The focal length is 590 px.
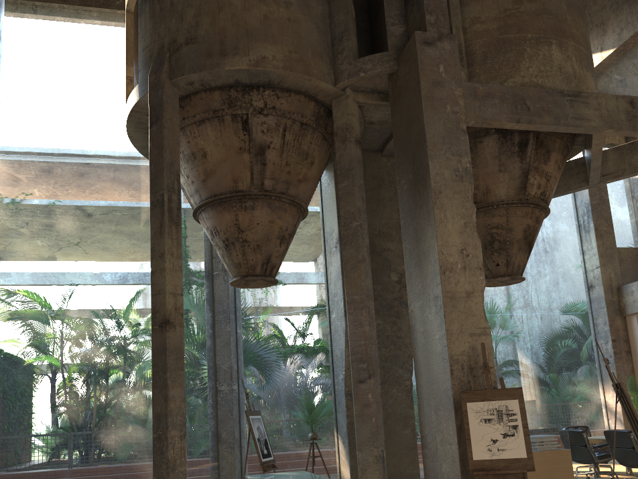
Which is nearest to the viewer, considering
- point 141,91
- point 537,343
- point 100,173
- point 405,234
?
point 405,234

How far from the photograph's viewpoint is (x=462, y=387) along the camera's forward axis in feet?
23.3

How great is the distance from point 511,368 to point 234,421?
1801 inches

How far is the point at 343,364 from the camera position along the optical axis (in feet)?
35.2

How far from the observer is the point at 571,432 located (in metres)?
9.70

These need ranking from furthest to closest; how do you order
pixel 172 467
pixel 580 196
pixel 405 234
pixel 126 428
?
pixel 126 428
pixel 580 196
pixel 405 234
pixel 172 467

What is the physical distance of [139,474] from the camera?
35.3 m

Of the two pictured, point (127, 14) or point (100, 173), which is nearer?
point (127, 14)

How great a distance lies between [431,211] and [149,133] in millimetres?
4227

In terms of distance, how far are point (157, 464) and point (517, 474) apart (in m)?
4.45

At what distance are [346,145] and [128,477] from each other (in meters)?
32.9

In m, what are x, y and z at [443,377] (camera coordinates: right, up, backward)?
(1.58, -1.73, -7.29)

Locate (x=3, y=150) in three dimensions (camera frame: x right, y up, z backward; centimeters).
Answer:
(-2353, 655, -4466)

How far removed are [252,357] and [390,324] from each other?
1273 inches

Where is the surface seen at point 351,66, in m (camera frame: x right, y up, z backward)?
(0.49, 2.60, -9.34)

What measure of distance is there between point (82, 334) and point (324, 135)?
110ft

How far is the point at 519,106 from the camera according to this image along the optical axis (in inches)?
383

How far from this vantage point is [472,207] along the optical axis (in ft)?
26.0

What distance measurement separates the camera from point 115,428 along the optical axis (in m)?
38.0

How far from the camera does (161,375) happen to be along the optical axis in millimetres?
7672

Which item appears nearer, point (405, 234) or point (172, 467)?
point (172, 467)

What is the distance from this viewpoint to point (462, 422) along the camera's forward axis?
6.97m

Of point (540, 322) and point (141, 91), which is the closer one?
point (141, 91)
